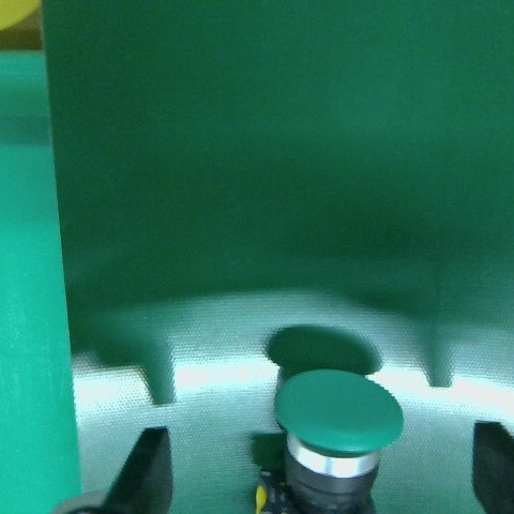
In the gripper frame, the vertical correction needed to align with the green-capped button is 0.014 meters up.
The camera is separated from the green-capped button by 0.146 meters.
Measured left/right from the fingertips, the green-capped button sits 0.005 meters right.
